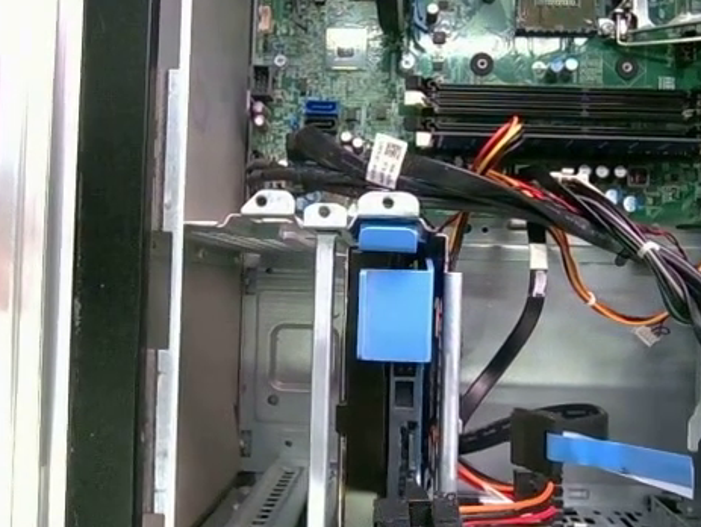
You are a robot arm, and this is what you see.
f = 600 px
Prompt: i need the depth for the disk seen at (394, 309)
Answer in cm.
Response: Around 17.0 cm.

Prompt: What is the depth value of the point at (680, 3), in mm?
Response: Estimated at 300 mm.

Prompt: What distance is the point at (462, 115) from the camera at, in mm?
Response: 305 mm, roughly.

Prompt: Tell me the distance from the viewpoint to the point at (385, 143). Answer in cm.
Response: The camera is 23.6 cm from the point at (385, 143).

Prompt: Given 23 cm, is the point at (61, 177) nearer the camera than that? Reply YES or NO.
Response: NO

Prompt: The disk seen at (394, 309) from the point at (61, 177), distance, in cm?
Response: roughly 25.3 cm

